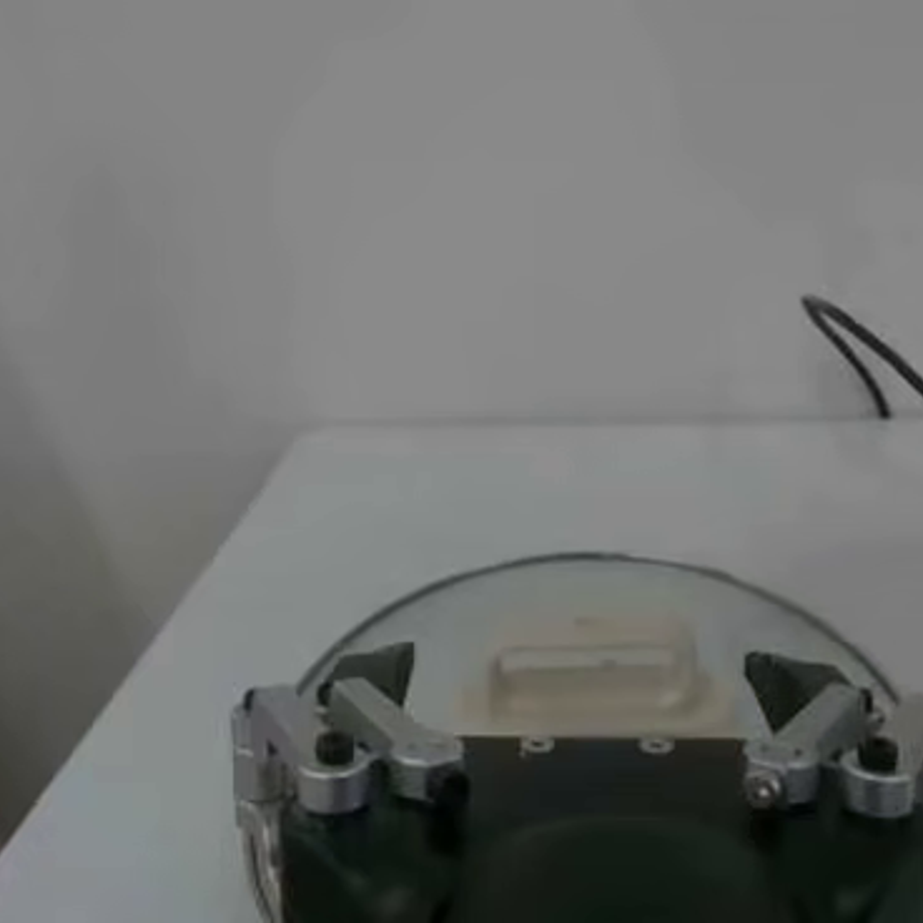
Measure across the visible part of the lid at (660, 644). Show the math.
True span: about 25.2 cm
Opposite edges: (342, 640), (854, 647)
Apparent span = sqrt((854 - 342)^2 + (647 - 640)^2) = 512 px
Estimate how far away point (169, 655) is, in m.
0.423
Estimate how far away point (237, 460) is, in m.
0.658
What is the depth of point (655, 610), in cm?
42.2
